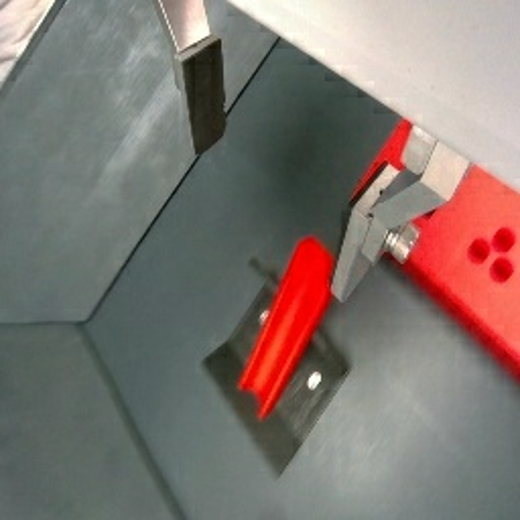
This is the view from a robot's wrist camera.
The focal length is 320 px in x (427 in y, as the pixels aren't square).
Question: From end to end, how long is the fixture (centimetres)? Number only.
Answer: 15.2

Question: How far away from the viewer does the fixture sit (centimetres)? Number only.
Answer: 30.1

Question: How wide does the fixture measure (centimetres)? Number only.
Answer: 4.7

